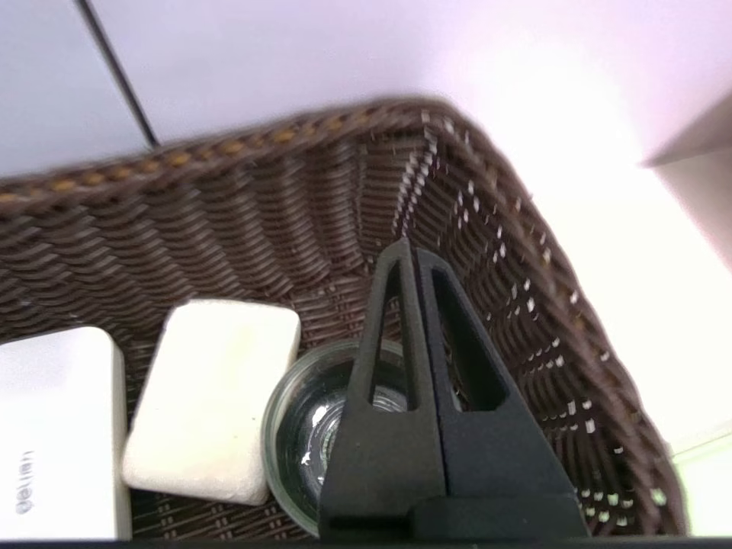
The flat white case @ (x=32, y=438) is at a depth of 8 in.
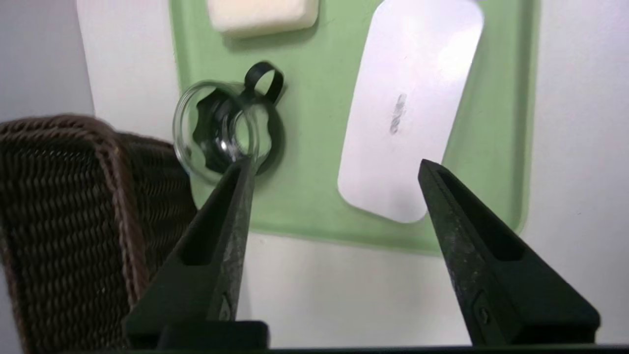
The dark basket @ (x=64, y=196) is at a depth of 13 in.
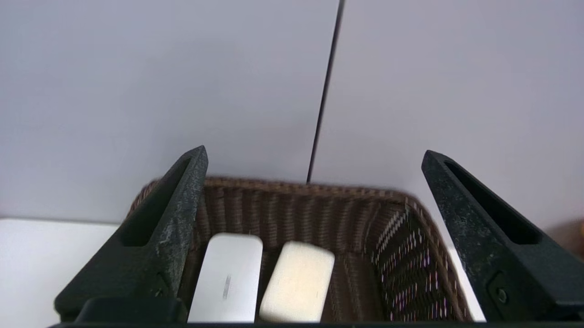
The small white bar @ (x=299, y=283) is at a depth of 12 in.
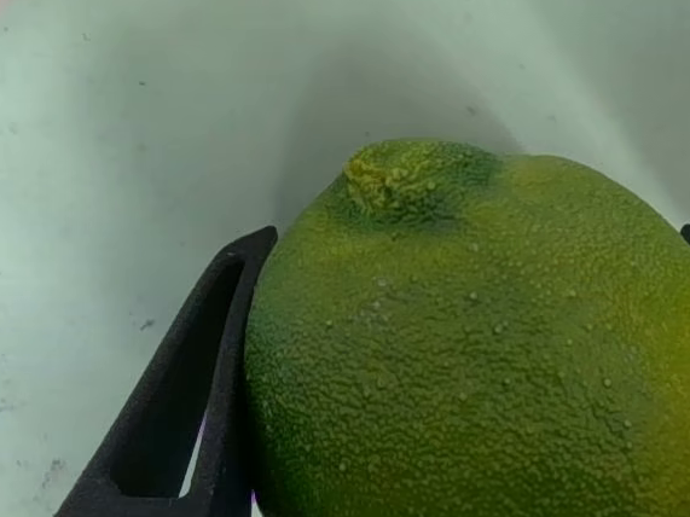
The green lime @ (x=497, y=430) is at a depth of 3 in.
